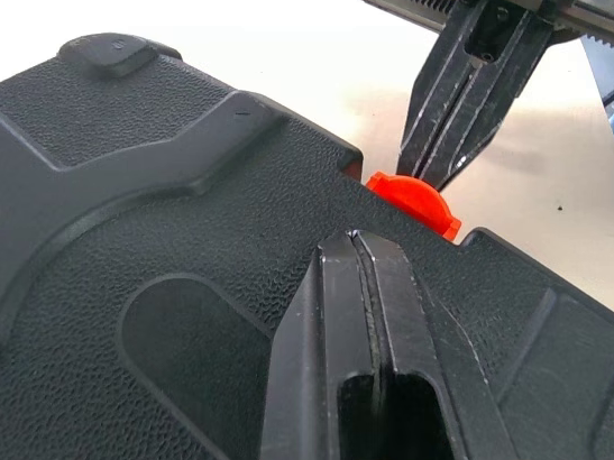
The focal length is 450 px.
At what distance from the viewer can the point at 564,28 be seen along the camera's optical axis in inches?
5.43

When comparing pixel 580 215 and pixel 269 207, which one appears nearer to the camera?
pixel 269 207

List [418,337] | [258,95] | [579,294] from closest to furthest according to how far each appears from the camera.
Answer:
[418,337] → [579,294] → [258,95]

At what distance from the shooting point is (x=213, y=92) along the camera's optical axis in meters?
0.133

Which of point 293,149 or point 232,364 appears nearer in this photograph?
point 232,364

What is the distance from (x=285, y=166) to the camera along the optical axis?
120mm

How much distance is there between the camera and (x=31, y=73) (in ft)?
0.433

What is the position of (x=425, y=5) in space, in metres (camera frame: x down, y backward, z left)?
(-0.081, -0.157, -0.043)

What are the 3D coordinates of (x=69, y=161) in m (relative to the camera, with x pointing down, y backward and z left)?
(-0.018, -0.115, 0.061)

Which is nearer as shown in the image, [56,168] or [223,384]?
[223,384]

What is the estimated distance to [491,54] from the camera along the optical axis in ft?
0.461

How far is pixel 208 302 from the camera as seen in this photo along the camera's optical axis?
9.2 centimetres

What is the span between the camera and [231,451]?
82 millimetres

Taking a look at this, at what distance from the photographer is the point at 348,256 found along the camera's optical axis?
0.273 ft

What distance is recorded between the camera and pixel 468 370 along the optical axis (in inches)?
2.40

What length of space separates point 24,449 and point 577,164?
0.758ft

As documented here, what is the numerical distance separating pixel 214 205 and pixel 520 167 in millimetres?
153

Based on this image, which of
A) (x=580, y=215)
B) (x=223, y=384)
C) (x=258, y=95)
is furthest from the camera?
(x=580, y=215)

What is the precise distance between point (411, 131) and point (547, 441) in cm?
9.3

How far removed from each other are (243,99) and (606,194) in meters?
0.171

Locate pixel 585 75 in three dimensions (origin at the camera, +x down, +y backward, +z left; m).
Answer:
(-0.088, -0.244, -0.158)

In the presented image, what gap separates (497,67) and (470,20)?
0.018 metres

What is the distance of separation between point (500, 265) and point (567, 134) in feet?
0.484
